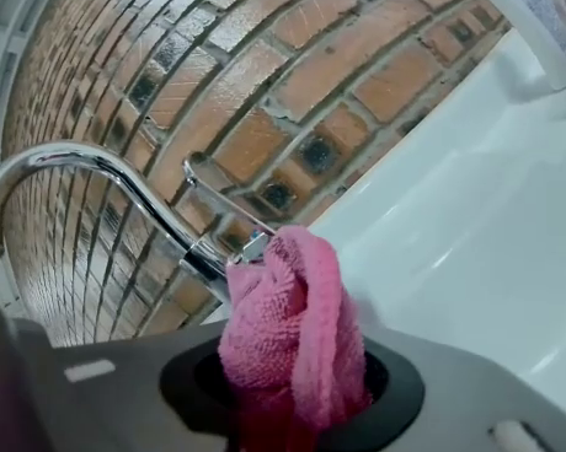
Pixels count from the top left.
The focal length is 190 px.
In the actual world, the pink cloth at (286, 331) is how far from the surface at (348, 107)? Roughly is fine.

20 centimetres

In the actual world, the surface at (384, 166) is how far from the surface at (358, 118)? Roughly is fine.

6 centimetres

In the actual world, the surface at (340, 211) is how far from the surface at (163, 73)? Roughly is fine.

28 centimetres

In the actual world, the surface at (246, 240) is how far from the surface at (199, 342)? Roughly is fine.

15 centimetres

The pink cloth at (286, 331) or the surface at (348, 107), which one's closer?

The pink cloth at (286, 331)

